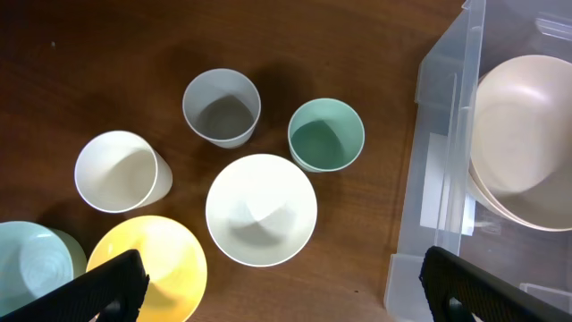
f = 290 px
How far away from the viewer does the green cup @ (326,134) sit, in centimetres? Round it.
Approximately 37 cm.

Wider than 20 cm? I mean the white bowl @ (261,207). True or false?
False.

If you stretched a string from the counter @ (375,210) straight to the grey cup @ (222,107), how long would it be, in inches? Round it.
Approximately 9 in.

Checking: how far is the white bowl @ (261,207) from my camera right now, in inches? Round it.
Approximately 14 in.

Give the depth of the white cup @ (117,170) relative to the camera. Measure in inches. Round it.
Approximately 13 in.

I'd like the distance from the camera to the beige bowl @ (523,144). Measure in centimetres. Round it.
Approximately 39 cm.

